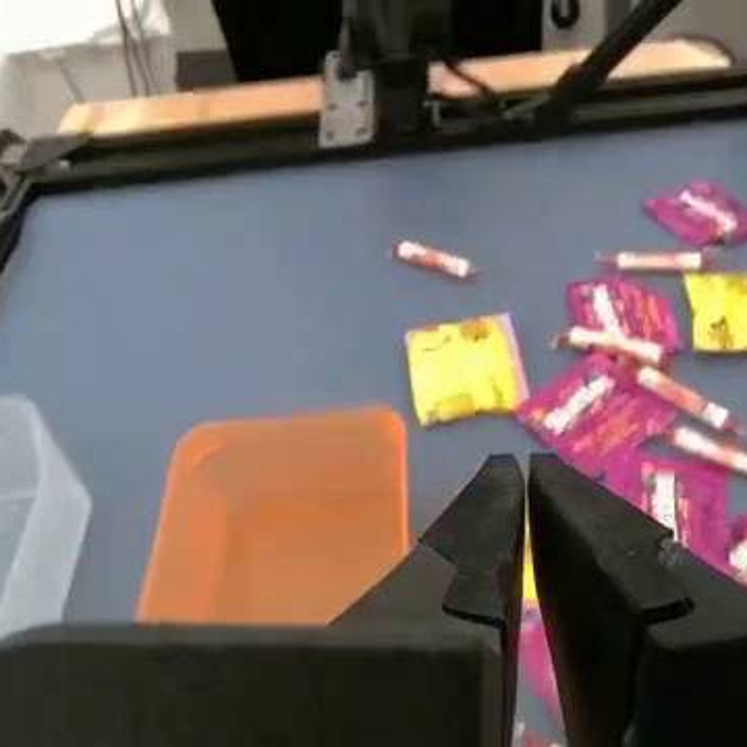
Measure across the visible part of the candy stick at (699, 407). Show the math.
Real span ≈ 7.6 cm
Edge pixels: (637, 371), (743, 432)
Span in the image = √((743 − 637)² + (432 − 371)²) = 122 px
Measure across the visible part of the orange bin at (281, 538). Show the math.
Real span ≈ 13.4 cm
Edge pixels: (160, 515), (405, 515)
Span in the image = 405 − 160 = 245 px
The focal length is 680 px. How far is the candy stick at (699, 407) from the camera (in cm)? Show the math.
Distance from the camera = focal length × real span ÷ span in the image = 680 × 7.6 ÷ 122 = 42.4 cm
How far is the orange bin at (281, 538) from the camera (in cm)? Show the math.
Distance from the camera = focal length × real span ÷ span in the image = 680 × 13.4 ÷ 245 = 37.2 cm
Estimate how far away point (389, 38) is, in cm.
58.4
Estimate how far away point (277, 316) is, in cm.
52.3
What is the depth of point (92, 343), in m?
0.519
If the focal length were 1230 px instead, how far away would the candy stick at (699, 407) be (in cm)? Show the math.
Distance from the camera = focal length × real span ÷ span in the image = 1230 × 7.6 ÷ 122 = 76.6 cm
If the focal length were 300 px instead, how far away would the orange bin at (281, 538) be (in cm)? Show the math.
Distance from the camera = focal length × real span ÷ span in the image = 300 × 13.4 ÷ 245 = 16.4 cm
